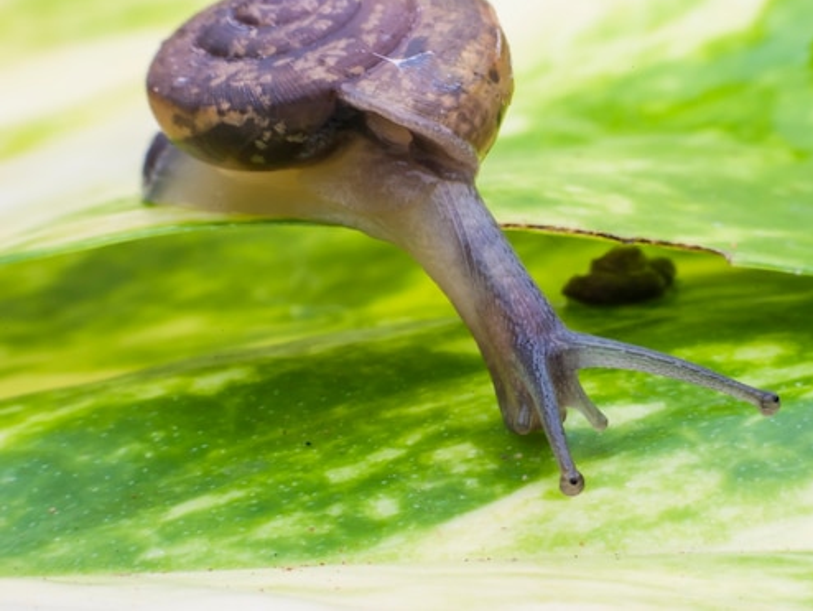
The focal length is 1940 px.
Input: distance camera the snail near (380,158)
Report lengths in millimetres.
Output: 93 mm.
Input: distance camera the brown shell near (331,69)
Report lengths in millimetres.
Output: 90 mm.
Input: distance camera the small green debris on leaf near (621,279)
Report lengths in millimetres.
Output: 95 mm.
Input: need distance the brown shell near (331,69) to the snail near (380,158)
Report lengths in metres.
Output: 0.005 m.
